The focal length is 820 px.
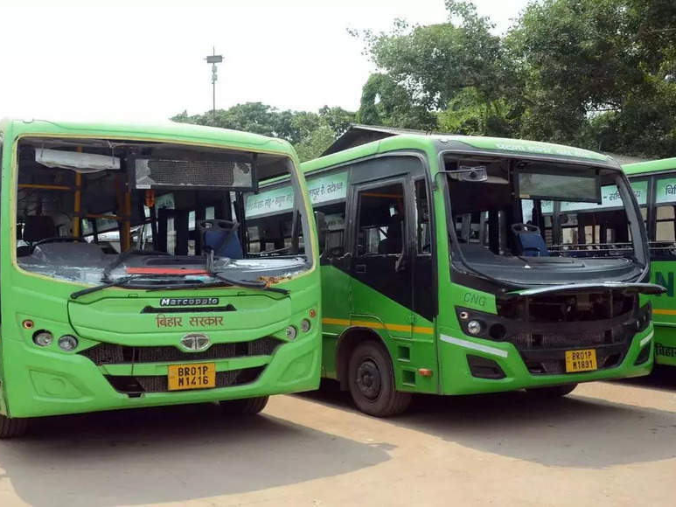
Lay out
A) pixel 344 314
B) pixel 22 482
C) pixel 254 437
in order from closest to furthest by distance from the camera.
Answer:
pixel 22 482 → pixel 254 437 → pixel 344 314

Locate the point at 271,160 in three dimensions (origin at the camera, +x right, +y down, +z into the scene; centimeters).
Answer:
(-59, -83, 730)

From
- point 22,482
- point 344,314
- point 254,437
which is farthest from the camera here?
point 344,314

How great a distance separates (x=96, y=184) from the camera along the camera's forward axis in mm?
7339

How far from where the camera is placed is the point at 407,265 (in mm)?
7646

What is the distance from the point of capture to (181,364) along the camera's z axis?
6257 mm

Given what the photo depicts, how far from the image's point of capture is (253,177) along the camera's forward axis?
7.12m

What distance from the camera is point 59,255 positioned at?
657cm

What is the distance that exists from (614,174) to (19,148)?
559 centimetres

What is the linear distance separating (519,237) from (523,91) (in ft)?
46.8

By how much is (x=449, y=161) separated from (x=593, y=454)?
285 cm

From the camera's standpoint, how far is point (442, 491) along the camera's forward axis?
18.0ft

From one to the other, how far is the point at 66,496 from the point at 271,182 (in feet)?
14.2

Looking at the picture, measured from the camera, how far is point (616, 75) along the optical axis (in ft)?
64.2

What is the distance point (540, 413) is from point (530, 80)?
14804 mm

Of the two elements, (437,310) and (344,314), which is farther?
(344,314)

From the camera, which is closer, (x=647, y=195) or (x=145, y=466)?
(x=145, y=466)

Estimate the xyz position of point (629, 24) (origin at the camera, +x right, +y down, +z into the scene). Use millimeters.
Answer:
(6870, -5395, 19380)

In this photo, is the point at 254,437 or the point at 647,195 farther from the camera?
the point at 647,195

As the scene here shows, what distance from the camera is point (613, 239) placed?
30.4ft

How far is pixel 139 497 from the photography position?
17.5 feet

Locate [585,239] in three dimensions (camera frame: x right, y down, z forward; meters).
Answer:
(2.98, -0.17, 9.89)

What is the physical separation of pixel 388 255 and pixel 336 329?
1.18 m
